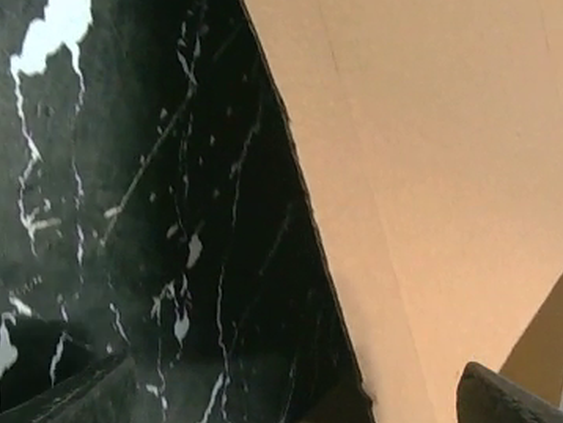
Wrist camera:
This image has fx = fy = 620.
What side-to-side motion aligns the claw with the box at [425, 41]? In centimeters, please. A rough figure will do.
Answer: Right 5 centimeters
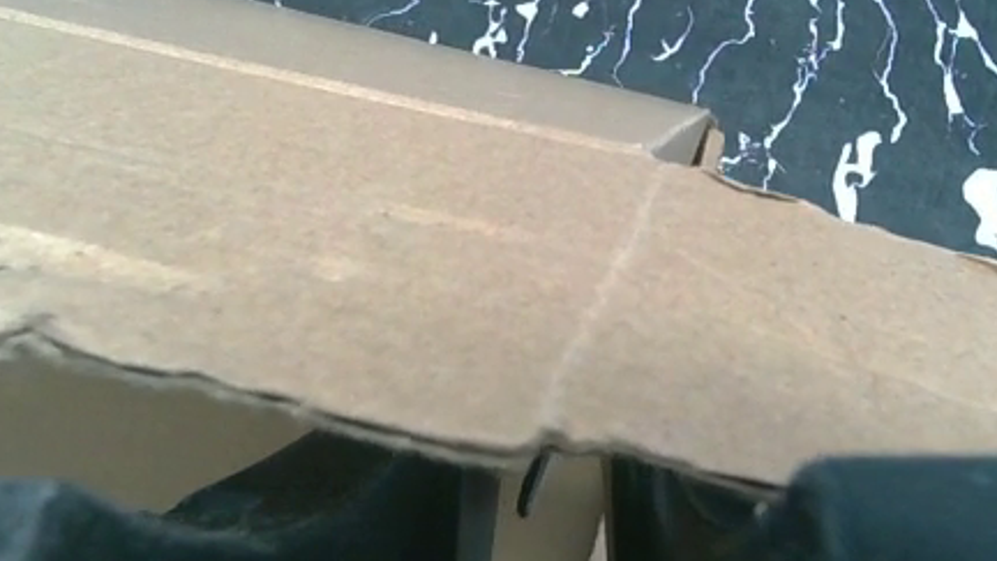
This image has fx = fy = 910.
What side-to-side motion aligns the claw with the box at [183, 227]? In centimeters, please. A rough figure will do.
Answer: Left 3 centimeters
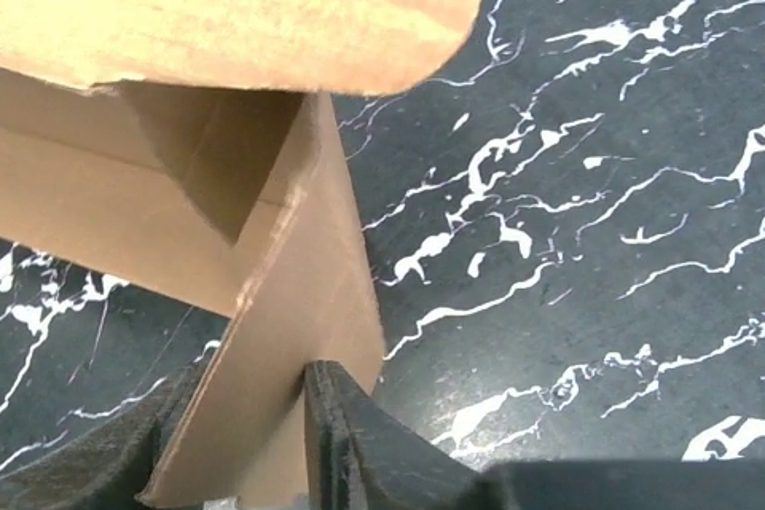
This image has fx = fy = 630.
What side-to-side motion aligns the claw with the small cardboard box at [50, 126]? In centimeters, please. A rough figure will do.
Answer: Left 10 centimeters
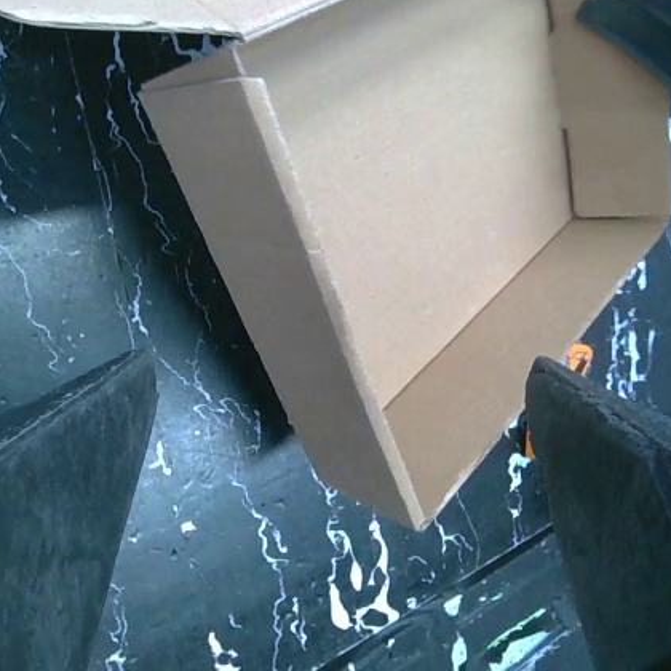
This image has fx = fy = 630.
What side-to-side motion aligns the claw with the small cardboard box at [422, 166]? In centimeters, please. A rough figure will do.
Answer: Right 4 centimeters
